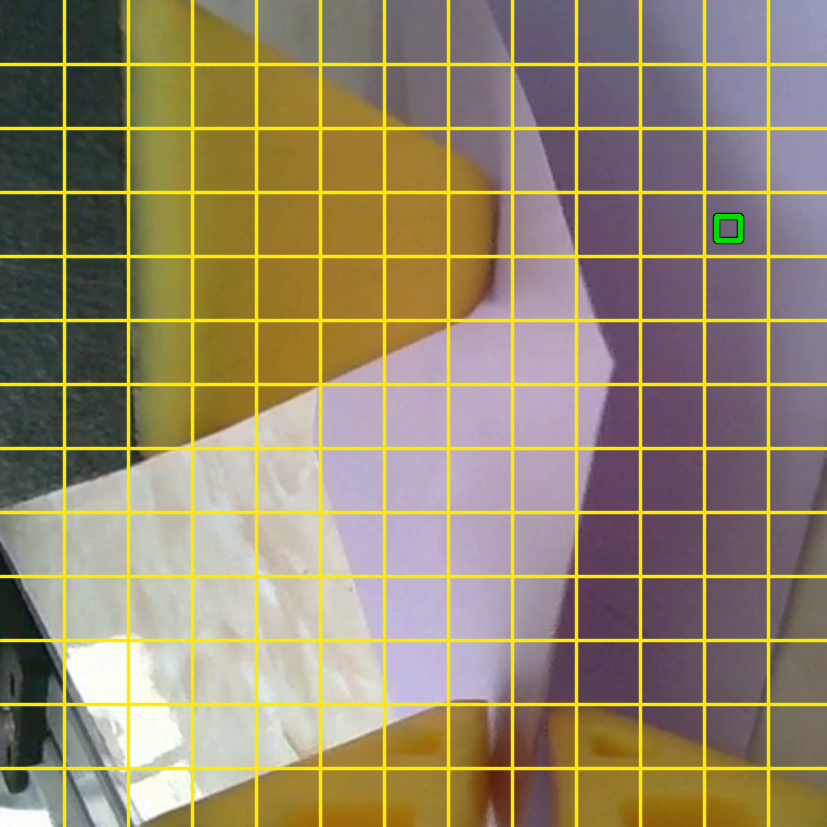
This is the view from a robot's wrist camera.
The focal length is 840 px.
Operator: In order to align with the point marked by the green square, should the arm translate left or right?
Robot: right
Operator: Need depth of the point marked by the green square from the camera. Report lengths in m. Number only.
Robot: 0.09
